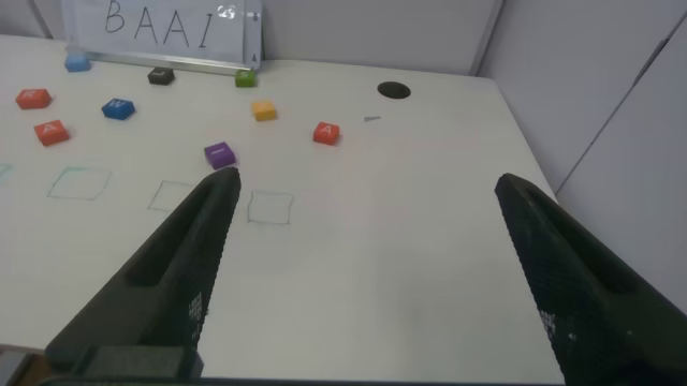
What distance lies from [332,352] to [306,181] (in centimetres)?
21.3

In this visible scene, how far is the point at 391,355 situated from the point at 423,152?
0.959ft

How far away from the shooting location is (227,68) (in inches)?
23.72

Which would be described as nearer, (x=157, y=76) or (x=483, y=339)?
(x=483, y=339)

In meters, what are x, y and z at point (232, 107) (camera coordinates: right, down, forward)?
(-0.169, -0.139, 0.542)

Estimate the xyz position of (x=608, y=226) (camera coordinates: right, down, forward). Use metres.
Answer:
(0.311, 0.035, 0.401)

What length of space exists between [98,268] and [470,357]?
0.358 m

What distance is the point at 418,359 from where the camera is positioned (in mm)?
298

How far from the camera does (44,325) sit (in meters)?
0.294

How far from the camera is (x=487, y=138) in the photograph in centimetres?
53.2

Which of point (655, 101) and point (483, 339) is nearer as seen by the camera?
point (483, 339)

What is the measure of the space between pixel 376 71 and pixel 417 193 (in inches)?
12.83

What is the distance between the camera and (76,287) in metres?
0.320

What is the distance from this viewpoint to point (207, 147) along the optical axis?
44.9 cm

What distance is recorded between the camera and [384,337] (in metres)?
0.310

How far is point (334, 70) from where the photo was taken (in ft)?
2.134

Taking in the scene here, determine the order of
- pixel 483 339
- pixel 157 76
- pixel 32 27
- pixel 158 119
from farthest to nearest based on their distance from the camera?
pixel 32 27, pixel 157 76, pixel 158 119, pixel 483 339

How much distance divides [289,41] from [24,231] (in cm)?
49.2

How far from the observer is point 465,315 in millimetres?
329

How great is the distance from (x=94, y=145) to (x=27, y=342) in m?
0.267

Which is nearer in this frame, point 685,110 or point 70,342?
point 70,342

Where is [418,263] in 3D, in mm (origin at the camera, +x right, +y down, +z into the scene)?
(82, 70, 367)

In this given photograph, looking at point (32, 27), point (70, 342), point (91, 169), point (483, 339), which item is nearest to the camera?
point (70, 342)
